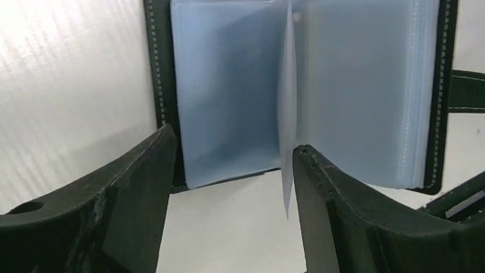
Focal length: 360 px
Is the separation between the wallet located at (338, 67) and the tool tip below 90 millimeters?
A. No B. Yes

B

